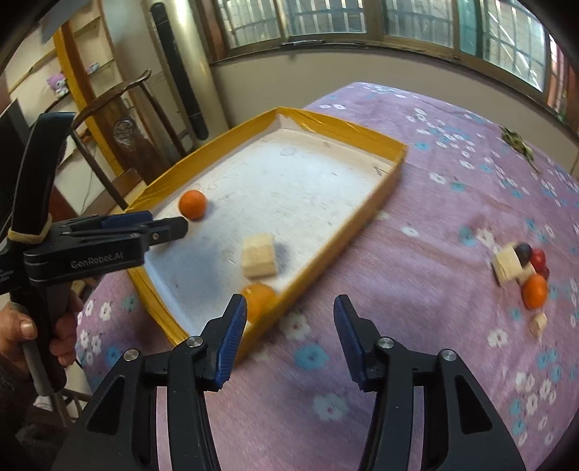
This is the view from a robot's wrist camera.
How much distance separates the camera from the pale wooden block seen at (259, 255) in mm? 177 mm
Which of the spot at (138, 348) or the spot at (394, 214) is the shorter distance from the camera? The spot at (138, 348)
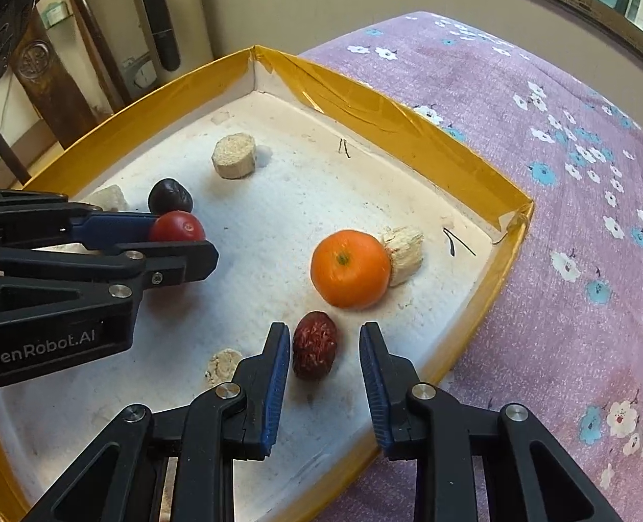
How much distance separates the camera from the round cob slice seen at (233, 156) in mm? 173 mm
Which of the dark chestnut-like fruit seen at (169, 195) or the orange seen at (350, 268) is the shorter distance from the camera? The orange
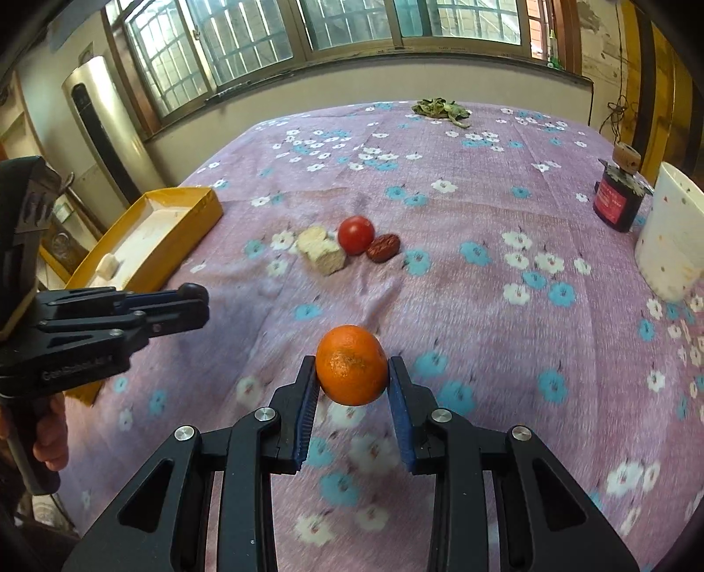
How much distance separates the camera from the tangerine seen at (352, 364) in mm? 102 mm
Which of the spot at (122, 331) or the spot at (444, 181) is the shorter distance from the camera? The spot at (122, 331)
